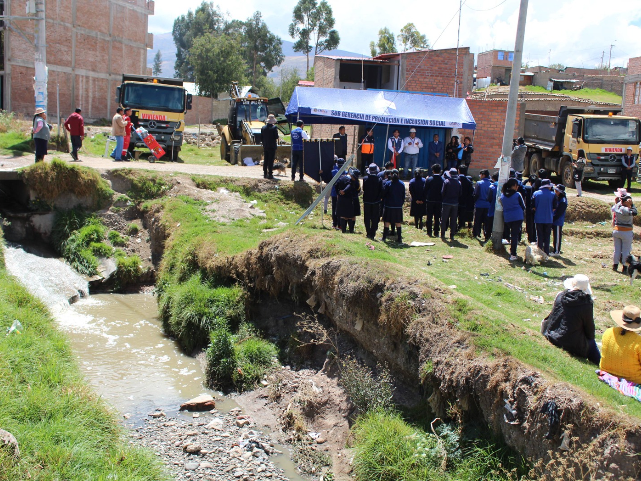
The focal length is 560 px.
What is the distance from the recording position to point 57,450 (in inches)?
219

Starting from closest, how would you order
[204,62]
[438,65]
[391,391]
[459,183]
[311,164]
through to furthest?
[391,391], [459,183], [311,164], [438,65], [204,62]

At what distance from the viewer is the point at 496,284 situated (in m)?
9.48

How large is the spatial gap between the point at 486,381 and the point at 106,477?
3.93m

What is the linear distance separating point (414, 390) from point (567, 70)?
59.4 meters

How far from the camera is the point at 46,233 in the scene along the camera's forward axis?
46.3ft

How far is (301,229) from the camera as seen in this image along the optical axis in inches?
407

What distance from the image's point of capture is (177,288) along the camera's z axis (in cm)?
1118

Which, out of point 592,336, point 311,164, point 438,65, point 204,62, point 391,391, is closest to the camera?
point 592,336

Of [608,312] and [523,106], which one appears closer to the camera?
[608,312]

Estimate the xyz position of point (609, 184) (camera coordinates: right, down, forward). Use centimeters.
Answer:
(1042, -202, 2027)

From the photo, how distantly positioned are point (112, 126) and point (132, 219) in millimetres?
3544

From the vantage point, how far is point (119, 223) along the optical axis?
1444cm

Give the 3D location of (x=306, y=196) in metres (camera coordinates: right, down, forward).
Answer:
(-0.39, -1.22, 15.60)

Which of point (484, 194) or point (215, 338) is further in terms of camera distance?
point (484, 194)

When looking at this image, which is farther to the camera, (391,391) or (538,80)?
(538,80)

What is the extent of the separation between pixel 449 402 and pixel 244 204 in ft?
30.9

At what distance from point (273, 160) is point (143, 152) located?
268 inches

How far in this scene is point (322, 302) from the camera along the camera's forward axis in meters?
8.97

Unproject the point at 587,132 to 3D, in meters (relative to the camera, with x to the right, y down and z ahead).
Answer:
(9.01, -3.64, 18.94)

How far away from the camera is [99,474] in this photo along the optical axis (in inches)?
220

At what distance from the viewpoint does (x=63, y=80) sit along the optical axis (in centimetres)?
3341

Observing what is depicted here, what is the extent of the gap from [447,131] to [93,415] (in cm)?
1594
